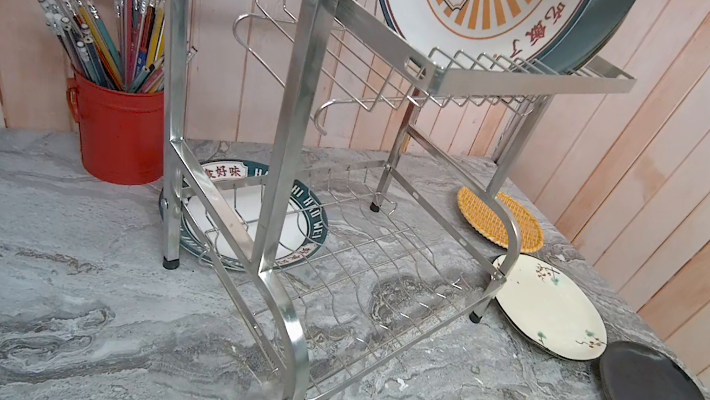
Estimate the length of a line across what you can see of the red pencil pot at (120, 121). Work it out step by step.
Physical size ≈ 10.9 cm
Edge pixels: (114, 182), (115, 91)
Apparent size = √((115 - 114)² + (182 - 91)²) = 91 px
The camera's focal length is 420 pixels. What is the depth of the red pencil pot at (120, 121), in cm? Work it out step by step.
Distance from the camera = focal length × physical size / apparent size = 420 × 10.9 / 91 = 50.3 cm
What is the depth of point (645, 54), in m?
0.786
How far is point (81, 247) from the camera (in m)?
0.427
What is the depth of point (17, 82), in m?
0.499
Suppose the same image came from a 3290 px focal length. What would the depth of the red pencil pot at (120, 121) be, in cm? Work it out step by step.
Distance from the camera = focal length × physical size / apparent size = 3290 × 10.9 / 91 = 394.1 cm
